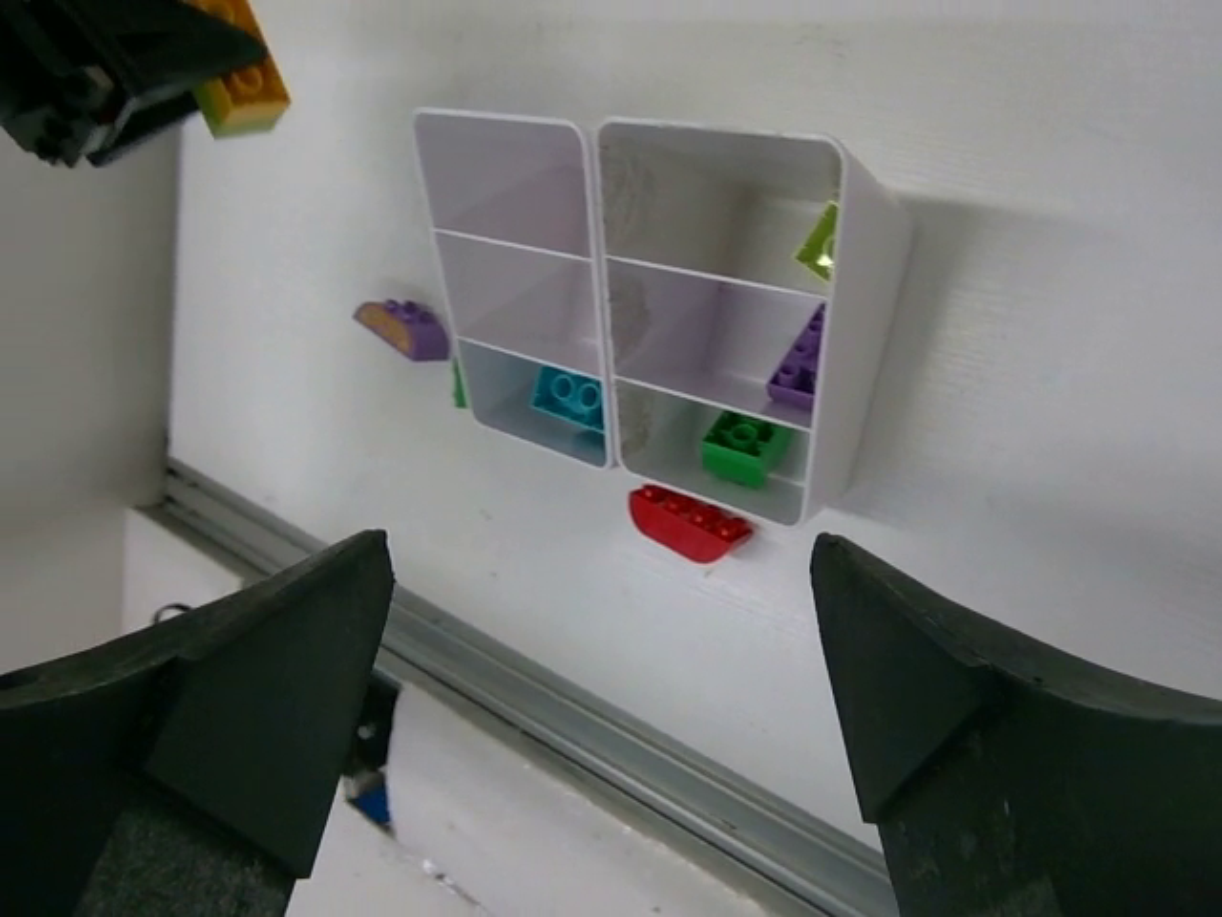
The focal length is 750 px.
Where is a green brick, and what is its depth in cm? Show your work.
Position in the image: (745, 447)
Edge pixels: (705, 439), (780, 461)
Apparent size = √((780 − 705)² + (461 − 439)²) = 78 px
Real size ≈ 3.8 cm
Distance = focal length × real size / apparent size = 750 × 3.8 / 78 = 36.5 cm
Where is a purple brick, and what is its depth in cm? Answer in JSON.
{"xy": [791, 386], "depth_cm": 32.8}
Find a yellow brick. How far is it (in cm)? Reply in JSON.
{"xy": [249, 100], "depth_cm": 36.0}
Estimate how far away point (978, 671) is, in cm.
8.0
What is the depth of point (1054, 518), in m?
0.33
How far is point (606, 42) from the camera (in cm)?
41.4
